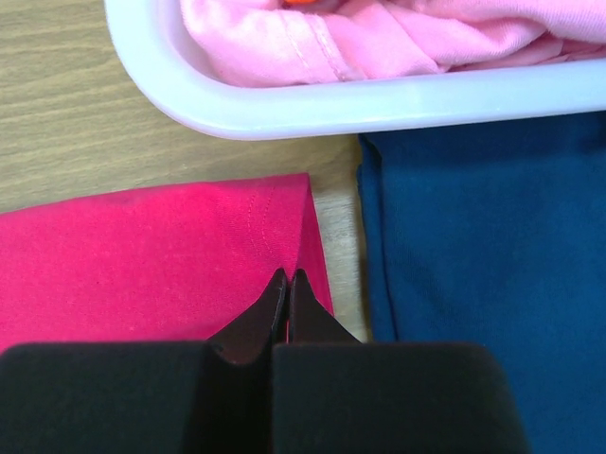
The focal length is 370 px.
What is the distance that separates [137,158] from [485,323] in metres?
0.194

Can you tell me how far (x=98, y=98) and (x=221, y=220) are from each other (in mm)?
105

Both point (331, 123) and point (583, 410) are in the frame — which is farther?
point (583, 410)

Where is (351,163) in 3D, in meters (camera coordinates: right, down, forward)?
(0.025, -0.035, 0.200)

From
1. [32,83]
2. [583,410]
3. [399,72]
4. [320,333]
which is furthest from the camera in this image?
[32,83]

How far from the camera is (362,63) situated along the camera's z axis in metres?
0.108

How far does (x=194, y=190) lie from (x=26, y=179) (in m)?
0.099

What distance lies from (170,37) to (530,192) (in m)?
0.163

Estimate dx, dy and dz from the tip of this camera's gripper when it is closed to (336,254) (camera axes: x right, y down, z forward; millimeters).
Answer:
(22, -6, 48)

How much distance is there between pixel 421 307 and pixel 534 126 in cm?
10.1

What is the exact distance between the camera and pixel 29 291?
17.3 centimetres

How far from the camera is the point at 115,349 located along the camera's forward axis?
0.034 meters

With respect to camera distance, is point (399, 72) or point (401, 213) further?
point (401, 213)

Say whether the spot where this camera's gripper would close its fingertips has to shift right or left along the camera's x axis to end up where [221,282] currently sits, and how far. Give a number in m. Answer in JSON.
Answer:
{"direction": "left", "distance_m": 0.032}

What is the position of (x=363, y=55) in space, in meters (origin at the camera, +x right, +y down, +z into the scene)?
(0.017, -0.051, 0.109)

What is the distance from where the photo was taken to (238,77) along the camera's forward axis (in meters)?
0.104

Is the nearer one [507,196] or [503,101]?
[503,101]

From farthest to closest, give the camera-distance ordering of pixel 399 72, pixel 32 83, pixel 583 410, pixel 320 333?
pixel 32 83 > pixel 583 410 > pixel 399 72 > pixel 320 333

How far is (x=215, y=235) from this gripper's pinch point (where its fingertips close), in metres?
0.045

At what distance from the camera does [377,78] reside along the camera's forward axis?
109mm

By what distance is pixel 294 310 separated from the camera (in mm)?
101

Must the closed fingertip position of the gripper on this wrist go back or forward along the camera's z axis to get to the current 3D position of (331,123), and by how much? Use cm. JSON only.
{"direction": "back", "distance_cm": 5.3}

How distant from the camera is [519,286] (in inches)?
6.73

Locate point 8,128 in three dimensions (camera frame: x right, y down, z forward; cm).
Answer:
(-16.2, -5.5, 19.9)

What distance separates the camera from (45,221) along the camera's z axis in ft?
0.585

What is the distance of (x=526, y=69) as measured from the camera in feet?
0.324
